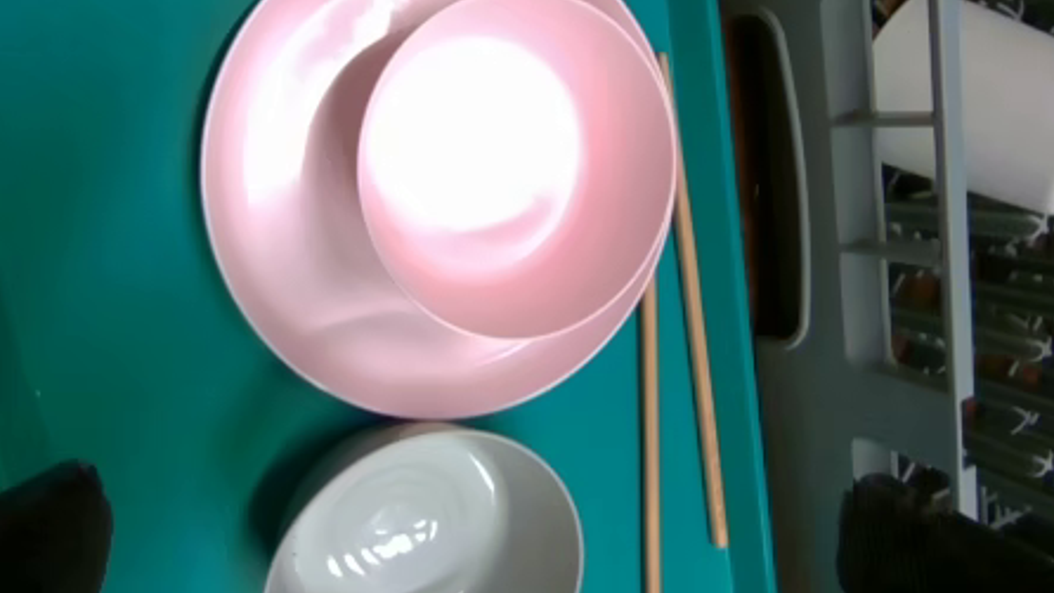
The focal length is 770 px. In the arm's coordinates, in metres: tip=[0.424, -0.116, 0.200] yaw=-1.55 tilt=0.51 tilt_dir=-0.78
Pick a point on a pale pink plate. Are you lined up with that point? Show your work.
Pale pink plate: at (329, 313)
Spot straight below the gripper: (272, 273)
Offset right in the picture ≈ 0.020 m
Offset up in the picture ≈ -0.016 m
Picture right, in the arm's axes = (cos(yaw), sin(yaw)) = (cos(-1.55), sin(-1.55)) = (0.021, -1.000)
Picture up, in the arm's axes = (-sin(yaw), cos(yaw)) = (1.000, 0.021)
Move = offset right × picture right + offset up × picture up = 0.020 × (0.021, -1.000) + (-0.016) × (1.000, 0.021) = (-0.016, -0.020) m
Target = tip + move = (0.424, -0.116) + (-0.016, -0.020) = (0.408, -0.136) m
Length of the move = √((-0.016)² + (-0.020)²) = 0.026 m
Lined up (within 0.02 m)? 0.026 ≥ 0.02, so no
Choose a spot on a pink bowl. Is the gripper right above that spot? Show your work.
Pink bowl: at (518, 121)
Spot straight below the gripper: (272, 273)
Offset right in the picture ≈ 0.094 m
Offset up in the picture ≈ 0.055 m
Picture right, in the arm's axes = (cos(yaw), sin(yaw)) = (cos(-1.55), sin(-1.55)) = (0.021, -1.000)
Picture up, in the arm's axes = (-sin(yaw), cos(yaw)) = (1.000, 0.021)
Move = offset right × picture right + offset up × picture up = 0.094 × (0.021, -1.000) + 0.055 × (1.000, 0.021) = (0.057, -0.093) m
Target = tip + move = (0.424, -0.116) + (0.057, -0.093) = (0.481, -0.209) m
Length of the move = √(0.057² + (-0.093)²) = 0.109 m
Lined up (within 0.02 m)? 0.109 ≥ 0.02, so no
